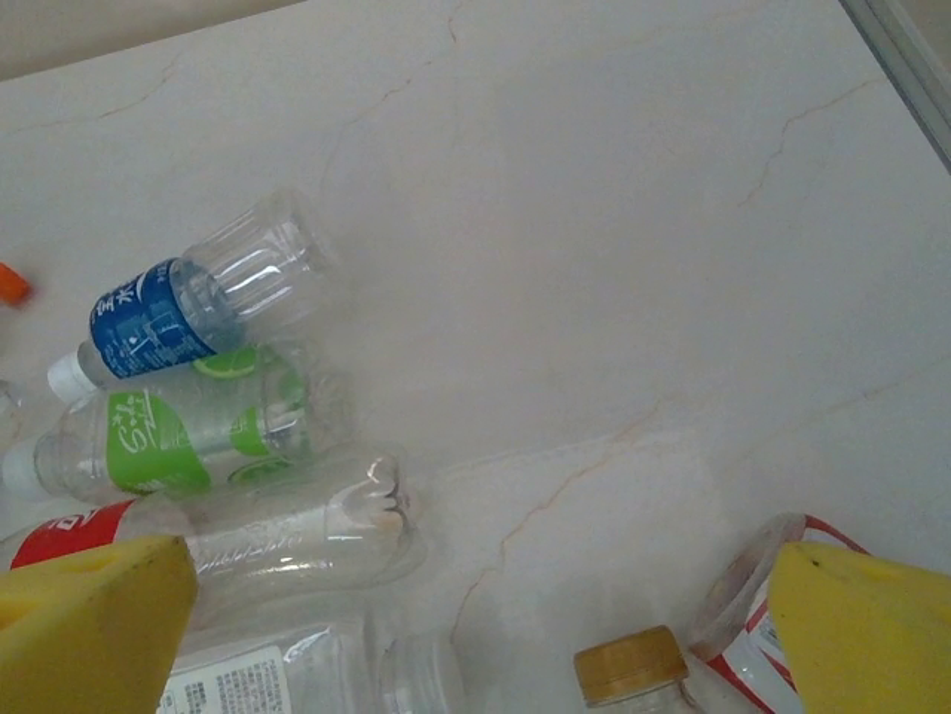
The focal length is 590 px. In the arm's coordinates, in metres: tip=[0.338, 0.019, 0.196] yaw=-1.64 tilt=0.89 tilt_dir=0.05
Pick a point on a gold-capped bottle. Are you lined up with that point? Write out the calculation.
Gold-capped bottle: pixel (632, 670)
Where the gripper would land if it went straight down: (534, 596)
Error right in the picture ≈ 0.036 m
Error up in the picture ≈ -0.026 m
Picture right, in the arm's axes = (cos(yaw), sin(yaw)) = (cos(-1.64), sin(-1.64)) = (-0.069, -0.998)
Picture up, in the arm's axes = (-sin(yaw), cos(yaw)) = (0.998, -0.069)
Move = error right × picture right + error up × picture up = 0.036 × (-0.069, -0.998) + (-0.026) × (0.998, -0.069) = (-0.028, -0.034) m
New position = tip + move = (0.338, 0.019) + (-0.028, -0.034) = (0.310, -0.015) m
Distance to move = √((-0.028)² + (-0.034)²) = 0.044 m
Lined up (within 0.02 m)? 0.044 ≥ 0.02, so no
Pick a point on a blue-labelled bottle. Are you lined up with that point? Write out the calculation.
Blue-labelled bottle: pixel (165, 322)
Where the gripper would land if it went straight down: (534, 596)
Error right in the picture ≈ -0.168 m
Error up in the picture ≈ 0.118 m
Picture right, in the arm's axes = (cos(yaw), sin(yaw)) = (cos(-1.64), sin(-1.64)) = (-0.069, -0.998)
Picture up, in the arm's axes = (-sin(yaw), cos(yaw)) = (0.998, -0.069)
Move = error right × picture right + error up × picture up = -0.168 × (-0.069, -0.998) + 0.118 × (0.998, -0.069) = (0.129, 0.160) m
New position = tip + move = (0.338, 0.019) + (0.129, 0.160) = (0.467, 0.179) m
Distance to move = √(0.129² + 0.160²) = 0.206 m
Lined up (within 0.02 m)? 0.206 ≥ 0.02, so no
